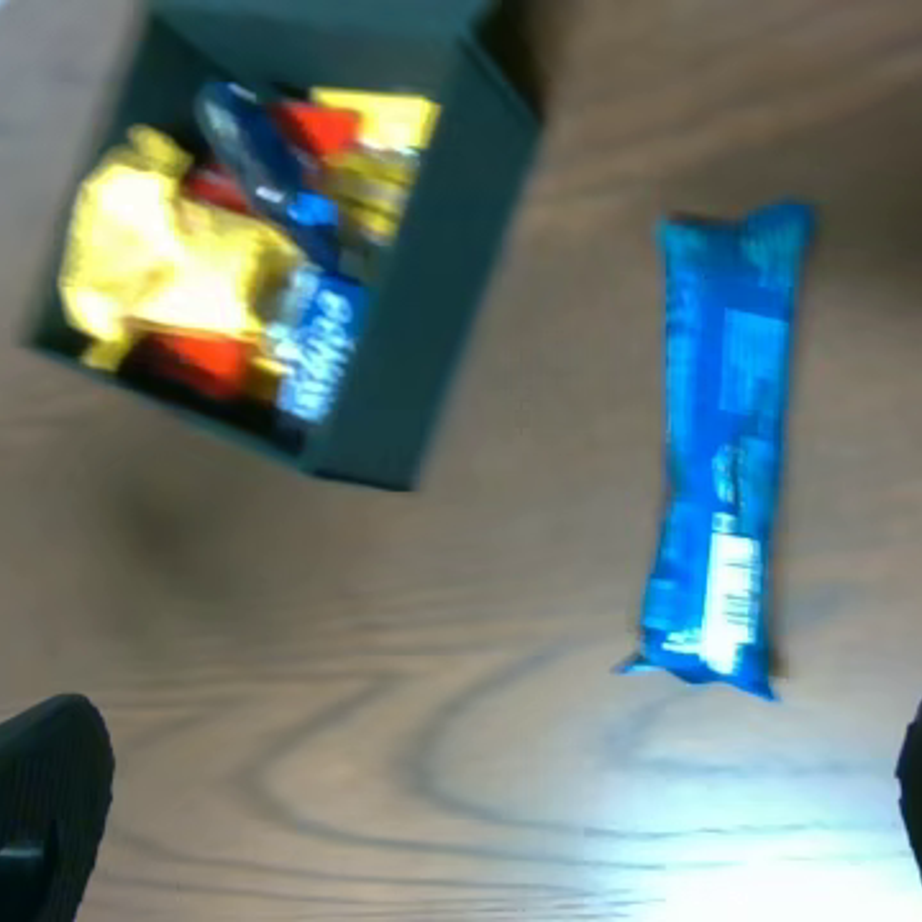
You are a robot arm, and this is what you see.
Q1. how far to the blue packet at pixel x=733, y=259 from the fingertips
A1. 0.246 meters.

